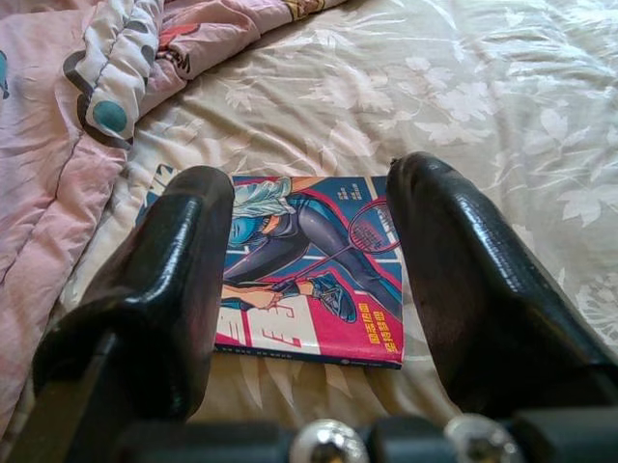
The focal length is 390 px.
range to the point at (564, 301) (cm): 6
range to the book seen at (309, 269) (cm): 28
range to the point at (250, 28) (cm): 46
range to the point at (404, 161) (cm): 9
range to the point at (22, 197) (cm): 30
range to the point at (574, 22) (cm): 51
